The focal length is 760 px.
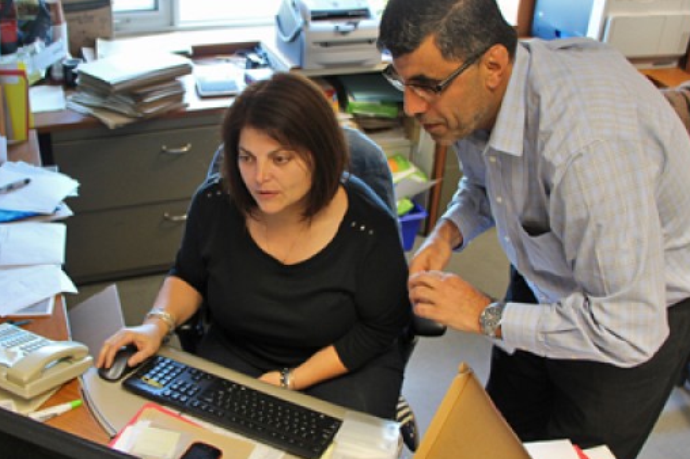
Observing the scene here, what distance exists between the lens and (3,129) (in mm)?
2330

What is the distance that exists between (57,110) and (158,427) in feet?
5.61

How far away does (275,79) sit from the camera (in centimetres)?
161

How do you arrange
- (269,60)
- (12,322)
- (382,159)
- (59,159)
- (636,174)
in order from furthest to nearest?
(269,60) > (59,159) > (382,159) > (12,322) > (636,174)

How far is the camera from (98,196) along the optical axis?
280 cm

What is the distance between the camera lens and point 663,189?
131 centimetres

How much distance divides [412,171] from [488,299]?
185 cm

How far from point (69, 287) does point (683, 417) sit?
201 cm

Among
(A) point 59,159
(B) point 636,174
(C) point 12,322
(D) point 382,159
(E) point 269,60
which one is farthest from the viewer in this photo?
(E) point 269,60

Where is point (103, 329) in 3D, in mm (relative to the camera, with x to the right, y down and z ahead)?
(-675, 280, 2111)

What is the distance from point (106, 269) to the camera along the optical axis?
9.80 feet

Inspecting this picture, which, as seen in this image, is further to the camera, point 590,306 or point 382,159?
point 382,159

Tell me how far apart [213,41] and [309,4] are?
0.58 meters

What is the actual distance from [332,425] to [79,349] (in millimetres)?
501

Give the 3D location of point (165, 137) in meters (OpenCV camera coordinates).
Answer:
(-0.66, -0.34, 2.77)

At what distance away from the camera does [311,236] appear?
5.57ft

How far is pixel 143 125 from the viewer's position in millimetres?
2723

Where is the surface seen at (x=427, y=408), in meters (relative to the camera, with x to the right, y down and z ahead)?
(0.27, 0.59, 2.52)

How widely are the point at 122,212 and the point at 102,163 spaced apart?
226mm

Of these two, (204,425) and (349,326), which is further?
(349,326)

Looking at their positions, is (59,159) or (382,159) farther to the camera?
(59,159)

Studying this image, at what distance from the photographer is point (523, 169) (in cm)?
135

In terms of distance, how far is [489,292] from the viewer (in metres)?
3.13
